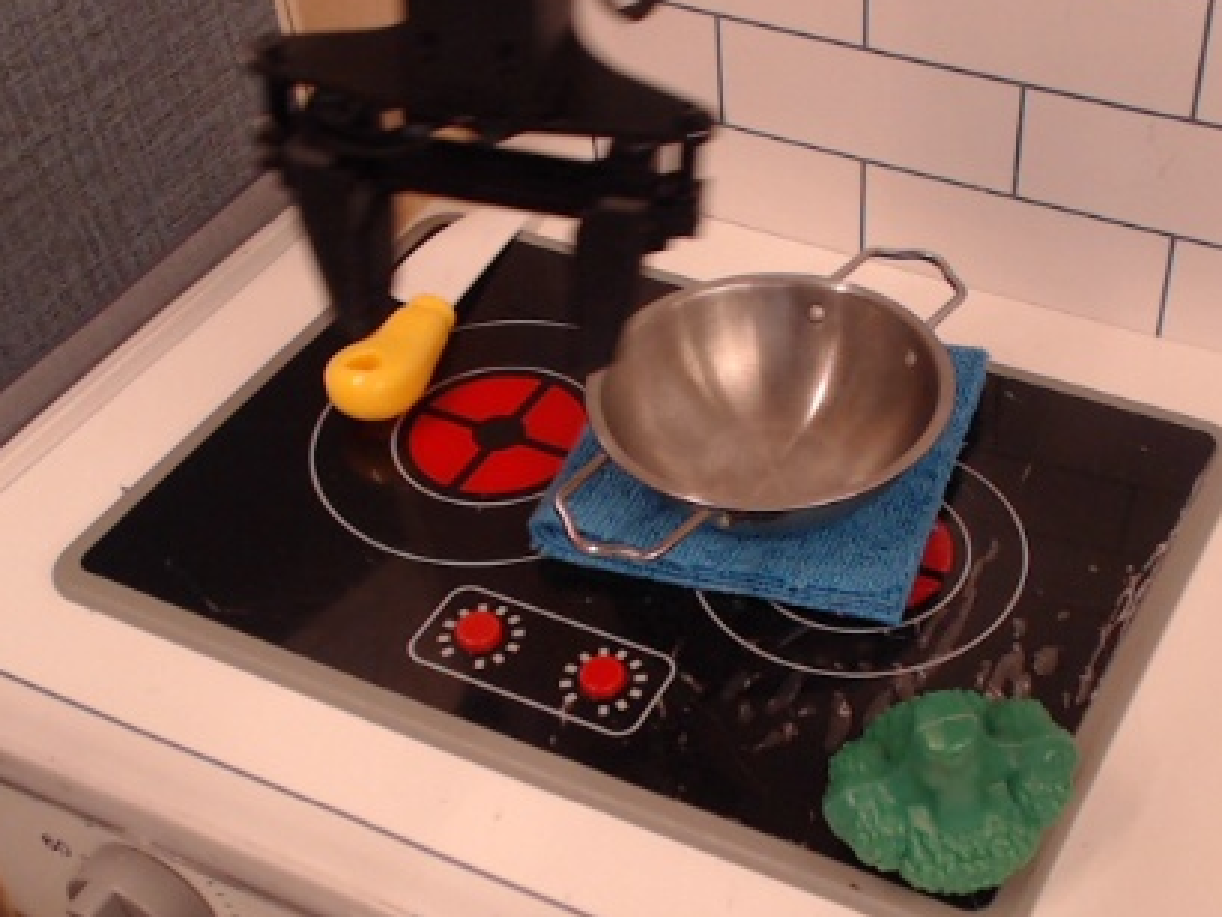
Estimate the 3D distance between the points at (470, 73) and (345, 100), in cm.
4.0
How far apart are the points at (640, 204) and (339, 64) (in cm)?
7.2
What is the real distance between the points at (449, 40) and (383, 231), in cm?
6.9
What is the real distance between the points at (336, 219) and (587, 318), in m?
0.060
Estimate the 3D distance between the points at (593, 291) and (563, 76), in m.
0.048
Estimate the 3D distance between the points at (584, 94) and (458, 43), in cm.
3.2
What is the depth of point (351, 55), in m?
0.398
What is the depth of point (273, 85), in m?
0.399
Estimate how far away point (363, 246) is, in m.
0.417
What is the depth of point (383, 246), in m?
0.435
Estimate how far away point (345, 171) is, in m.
0.399
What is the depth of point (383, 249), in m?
0.435
